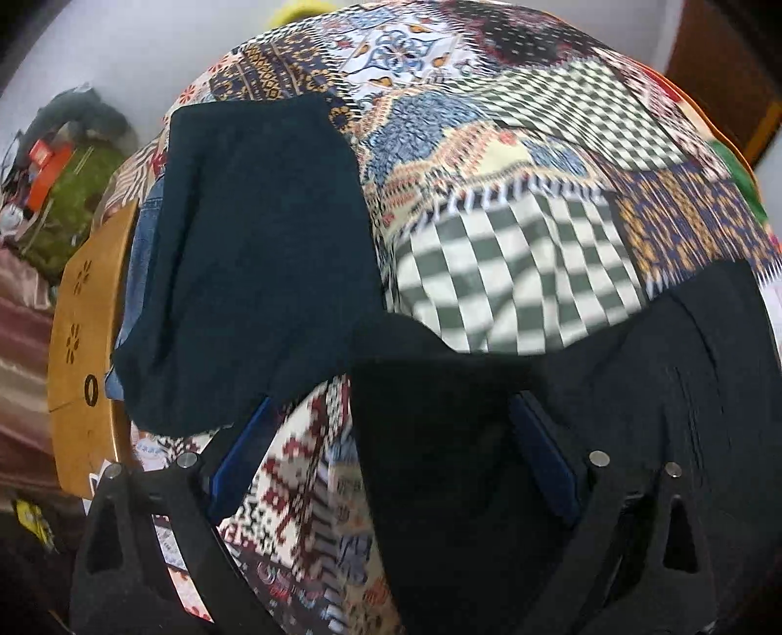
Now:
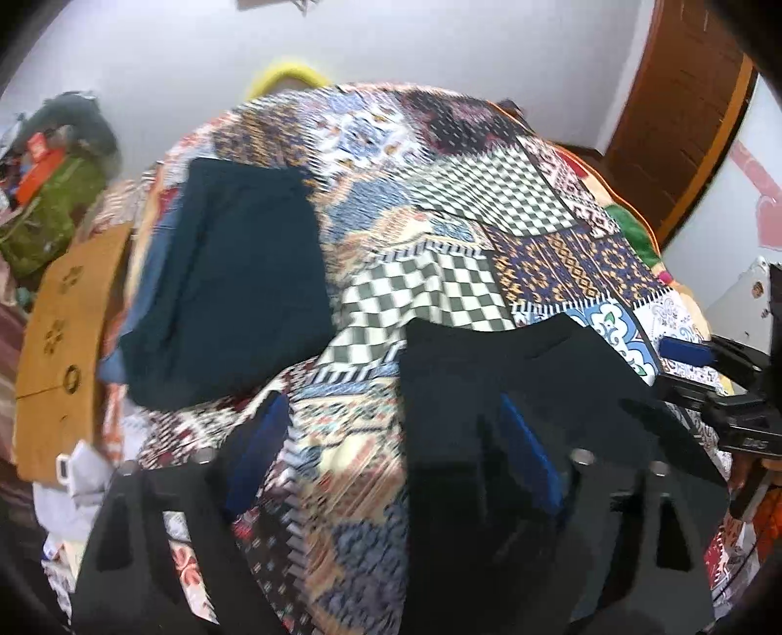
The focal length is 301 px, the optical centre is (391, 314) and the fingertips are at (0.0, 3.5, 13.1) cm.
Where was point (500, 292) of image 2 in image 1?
[631, 260]
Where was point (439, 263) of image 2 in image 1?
[551, 215]
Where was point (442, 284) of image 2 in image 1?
[557, 253]
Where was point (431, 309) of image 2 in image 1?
[543, 304]
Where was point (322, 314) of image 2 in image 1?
[368, 299]
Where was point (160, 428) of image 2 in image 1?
[175, 454]
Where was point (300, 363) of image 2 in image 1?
[338, 377]
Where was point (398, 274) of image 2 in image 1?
[485, 233]
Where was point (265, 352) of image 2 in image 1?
[290, 362]
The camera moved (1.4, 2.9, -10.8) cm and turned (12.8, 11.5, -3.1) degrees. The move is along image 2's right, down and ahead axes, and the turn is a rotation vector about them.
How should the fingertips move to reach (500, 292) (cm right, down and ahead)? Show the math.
In image 1: (631, 260)
Lens distortion: too large to triangulate
Estimated depth ≈ 27.7 cm
Right of the camera ≈ 10.5 cm
Down from the camera ≈ -2.1 cm
From the fingertips = (right, down, depth) - fingertips = (10.5, -2.1, 27.7) - (0.0, 3.5, 13.1) = (10.5, -5.6, 14.6) cm
Is that point where the fingertips would close? no
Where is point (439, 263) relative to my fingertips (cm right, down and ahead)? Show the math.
In image 1: (551, 215)
Lens distortion: too large to triangulate
Estimated depth ≈ 27.0 cm
Right of the camera = (x - centre x) × depth / focal length = (439 - 391) × 27.0 / 301 = 4.3 cm
Down from the camera = (y - centre y) × depth / focal length = (263 - 314) × 27.0 / 301 = -4.6 cm
From the fingertips = (right, down, depth) - fingertips = (4.3, -4.6, 27.0) - (0.0, 3.5, 13.1) = (4.3, -8.1, 13.9) cm
Is that point where the fingertips would close? no
